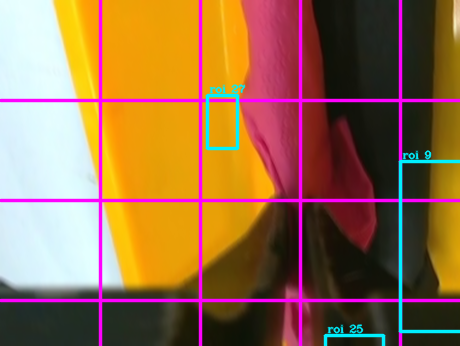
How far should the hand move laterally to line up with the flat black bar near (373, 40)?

0.9 inches to the right.

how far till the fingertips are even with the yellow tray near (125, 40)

1.4 inches.

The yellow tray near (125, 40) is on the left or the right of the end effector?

Left.

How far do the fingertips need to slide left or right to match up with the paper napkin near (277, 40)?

0.2 inches to the left.

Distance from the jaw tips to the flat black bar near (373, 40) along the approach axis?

1.4 inches.

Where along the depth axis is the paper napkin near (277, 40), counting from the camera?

5.1 inches.

